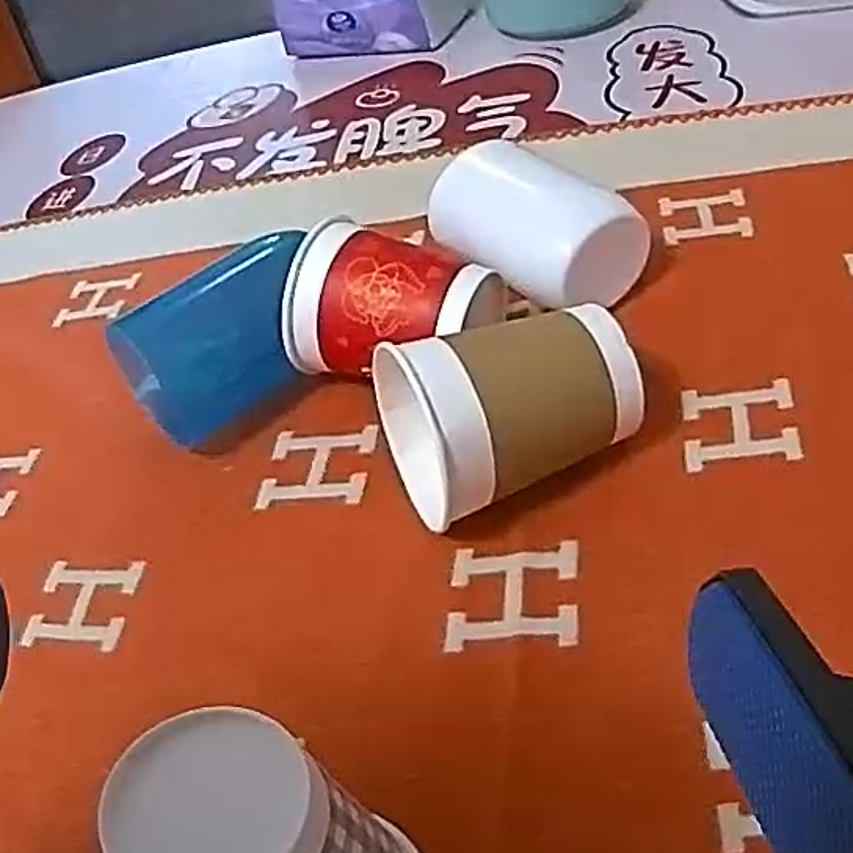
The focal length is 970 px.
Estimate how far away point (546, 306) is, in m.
0.422
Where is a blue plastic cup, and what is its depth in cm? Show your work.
Position in the image: (196, 353)
Endpoints: (195, 273), (268, 400)
Size in pixels = √((268 − 195)² + (400 − 273)²) = 146 px
Real size ≈ 6.6 cm
Depth = focal length × real size / size in pixels = 970 × 6.6 / 146 = 43.8 cm
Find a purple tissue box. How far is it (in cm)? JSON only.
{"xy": [405, 14], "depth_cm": 73.2}
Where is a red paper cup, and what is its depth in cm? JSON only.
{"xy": [362, 290], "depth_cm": 40.0}
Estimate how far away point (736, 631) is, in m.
0.103
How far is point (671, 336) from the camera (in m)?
0.409
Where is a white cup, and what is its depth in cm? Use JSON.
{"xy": [562, 240], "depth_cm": 40.6}
